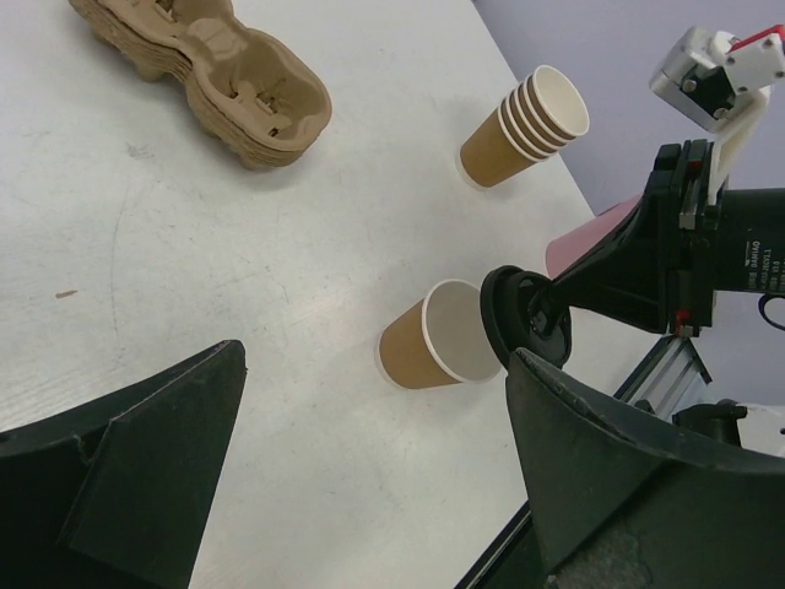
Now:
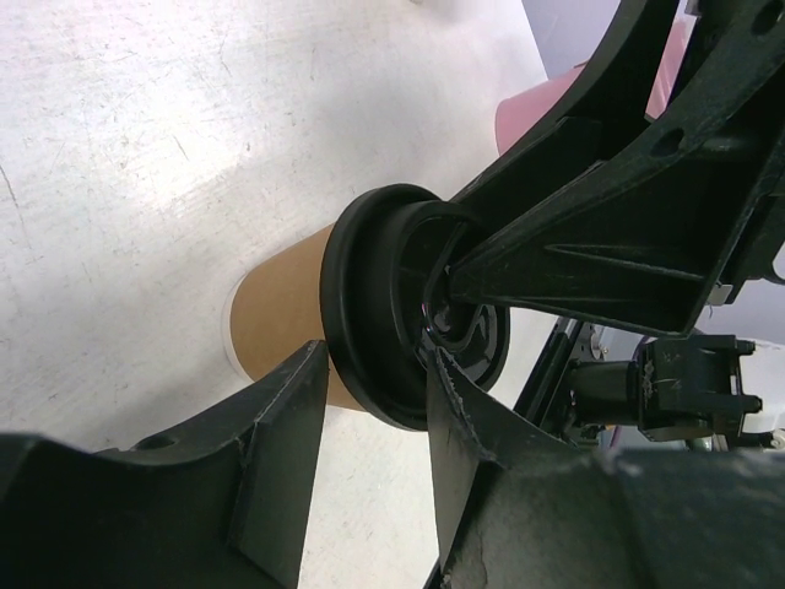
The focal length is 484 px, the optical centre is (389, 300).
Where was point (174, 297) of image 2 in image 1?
[346, 346]
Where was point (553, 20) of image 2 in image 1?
[600, 180]
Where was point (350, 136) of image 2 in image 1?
[437, 270]
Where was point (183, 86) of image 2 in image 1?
[353, 251]
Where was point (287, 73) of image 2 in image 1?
[402, 240]
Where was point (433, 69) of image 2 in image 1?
[494, 227]
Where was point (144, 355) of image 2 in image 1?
[332, 370]
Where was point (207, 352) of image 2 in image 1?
[360, 374]
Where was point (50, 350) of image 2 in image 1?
[298, 361]
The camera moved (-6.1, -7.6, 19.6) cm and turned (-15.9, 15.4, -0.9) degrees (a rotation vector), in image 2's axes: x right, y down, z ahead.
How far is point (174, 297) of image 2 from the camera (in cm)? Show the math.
Match in image 1: (346, 346)
Lens distortion: small
Without the rotation = (346, 346) rotated by (15.9, -15.4, 0.9) degrees = (206, 206)
Shift in y = 206 - 297 = -91 px
Pixels from centre = 206 - 300 = -94 px
Depth = (focal length * move down - pixels from centre * move ahead) / shift = (484 * (-7.6) - (-94) * 19.6) / (-91) = (-3678.4 - (-1842.4)) / (-91) = -1836 / (-91) = 20.2 cm
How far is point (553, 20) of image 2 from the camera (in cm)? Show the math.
Match in image 1: (600, 180)
Lens distortion: small
Without the rotation = (600, 180) rotated by (15.9, -15.4, 0.9) degrees = (475, 42)
Shift in x = 475 - 553 = -78 px
Pixels from centre = 475 - 389 = 86 px
Depth = (focal length * move right - pixels from centre * move ahead) / shift = (484 * (-6.1) - 86 * 19.6) / (-78) = (-2952.4 - 1685.6) / (-78) = -4638 / (-78) = 59.5 cm
